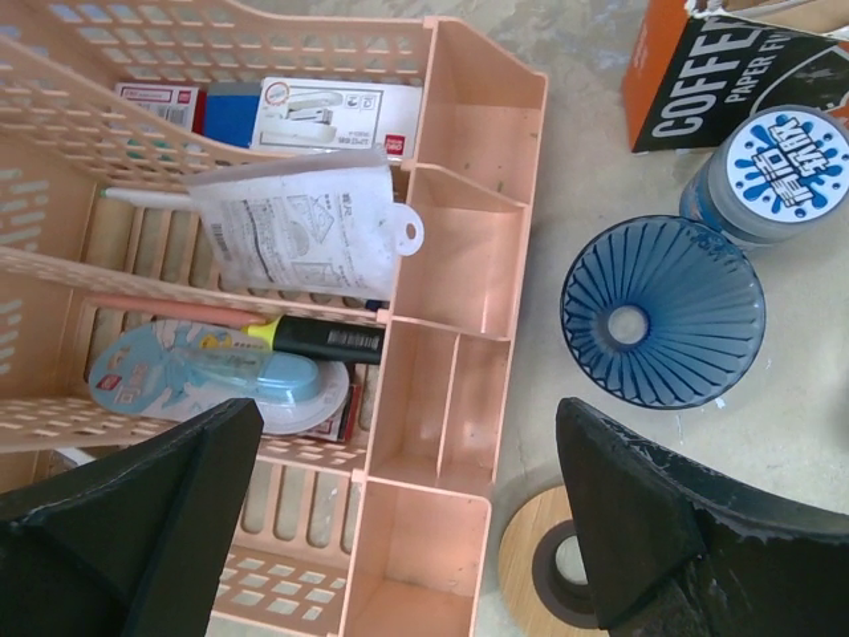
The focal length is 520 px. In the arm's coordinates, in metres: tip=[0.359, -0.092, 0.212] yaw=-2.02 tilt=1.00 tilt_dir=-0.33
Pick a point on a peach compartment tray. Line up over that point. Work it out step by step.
Peach compartment tray: pixel (361, 534)
Spot straight below the gripper: (463, 406)
Error right in the picture ≈ -0.046 m
Error up in the picture ≈ -0.063 m
Picture right, in the arm's axes = (cos(yaw), sin(yaw)) = (cos(-2.02), sin(-2.02)) = (-0.434, -0.901)
Picture up, in the arm's axes = (-sin(yaw), cos(yaw)) = (0.901, -0.434)
Move = error right × picture right + error up × picture up = -0.046 × (-0.434, -0.901) + (-0.063) × (0.901, -0.434) = (-0.037, 0.069) m
New position = tip + move = (0.359, -0.092) + (-0.037, 0.069) = (0.322, -0.023) m
Distance to move = √((-0.037)² + 0.069²) = 0.078 m
Lined up before the move (within 0.02 m)? 0.078 ≥ 0.02, so no
